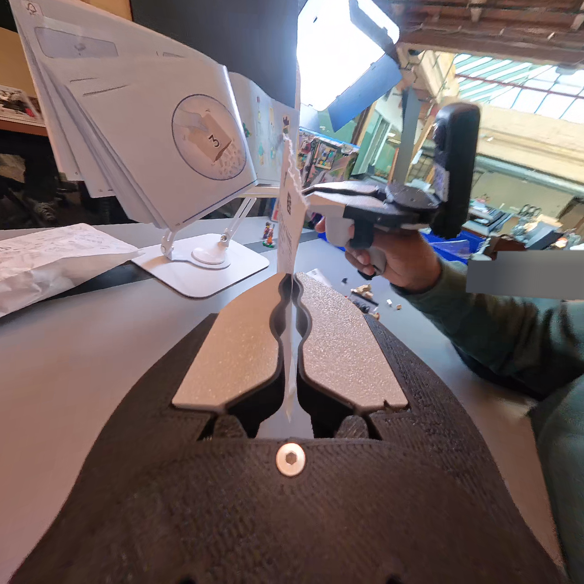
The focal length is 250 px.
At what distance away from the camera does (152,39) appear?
0.749 ft

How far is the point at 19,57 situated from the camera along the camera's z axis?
999 millimetres

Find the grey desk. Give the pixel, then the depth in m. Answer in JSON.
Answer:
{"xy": [95, 331], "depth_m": 0.276}

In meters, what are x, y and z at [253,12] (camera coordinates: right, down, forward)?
(-0.051, -0.368, 0.323)

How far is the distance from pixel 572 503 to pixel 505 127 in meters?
7.19

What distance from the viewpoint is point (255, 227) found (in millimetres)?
706

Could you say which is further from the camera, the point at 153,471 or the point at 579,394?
the point at 579,394

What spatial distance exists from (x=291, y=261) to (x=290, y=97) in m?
0.45

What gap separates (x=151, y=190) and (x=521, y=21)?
19.195ft

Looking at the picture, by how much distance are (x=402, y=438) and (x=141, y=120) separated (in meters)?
0.31

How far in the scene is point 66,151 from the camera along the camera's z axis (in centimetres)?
21.6

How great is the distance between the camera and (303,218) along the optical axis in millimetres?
104

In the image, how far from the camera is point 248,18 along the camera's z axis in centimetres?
31.9

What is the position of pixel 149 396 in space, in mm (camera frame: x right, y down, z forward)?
(-38, 28, 65)

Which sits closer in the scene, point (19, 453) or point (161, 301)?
point (19, 453)

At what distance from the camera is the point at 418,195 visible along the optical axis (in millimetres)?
274

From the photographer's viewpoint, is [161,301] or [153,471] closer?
[153,471]

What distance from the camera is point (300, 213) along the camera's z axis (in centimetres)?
10.6
